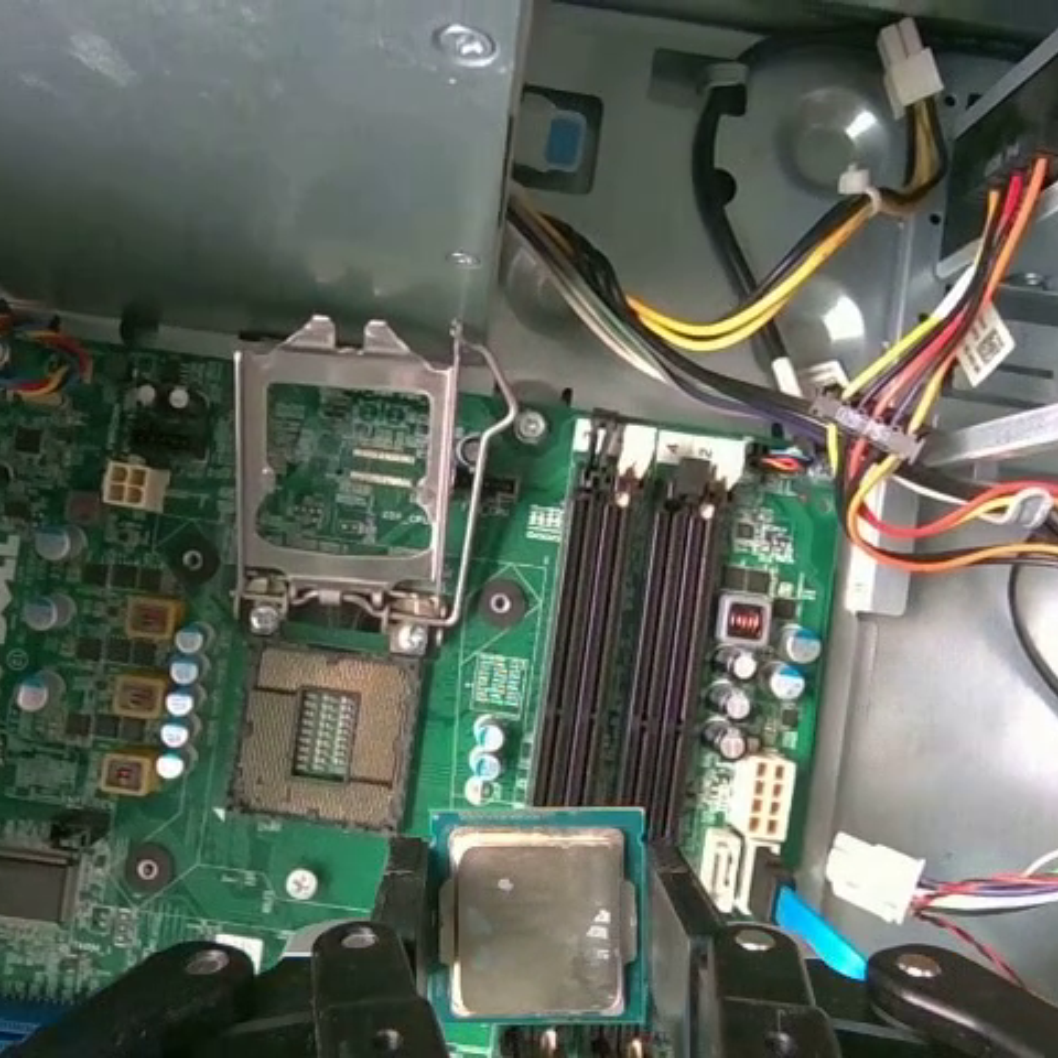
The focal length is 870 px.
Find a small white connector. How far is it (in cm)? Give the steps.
Pixel: (869, 876)
Edges: (860, 907), (883, 847)
Apparent size = sqrt((883 - 860)**2 + (907 - 847)**2) = 64 px
Physical size ~ 1.6 cm
Distance from the camera = focal length * physical size / apparent size = 870 * 1.6 / 64 = 21.8 cm
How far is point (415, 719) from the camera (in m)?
0.208
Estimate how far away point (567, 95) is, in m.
0.224
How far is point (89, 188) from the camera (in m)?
0.136
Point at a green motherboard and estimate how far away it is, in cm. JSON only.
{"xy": [27, 810], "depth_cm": 20.7}
